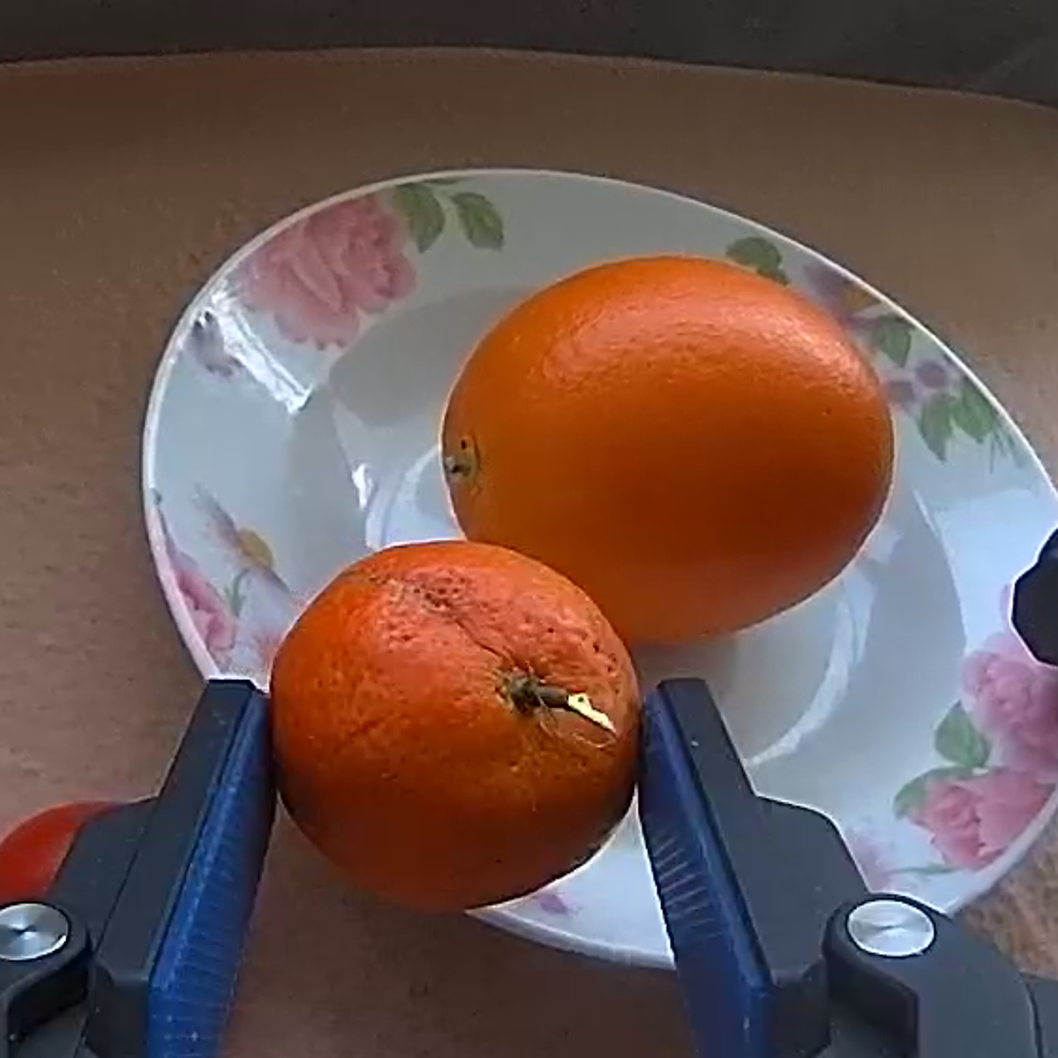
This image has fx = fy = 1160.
To nest the red fruit near (25,840) onto the orange near (454,695), which horizontal direction must the red fruit near (25,840) move as the camera sees it: left or right?
A. left
B. right
B.
Would a gripper starting at the left edge of the image have more or less risk of hitting the plate near (893,705) than one at the right edge?
A. more
B. less
B.
If a tool sweeps the orange near (454,695) leftward in the camera image, does the orange near (454,695) get closer to the red fruit near (25,840)?
A. no
B. yes
B.
Poking the plate near (893,705) so it moves toward the image's vertical centre line: left or right side?
A. left
B. right
B.
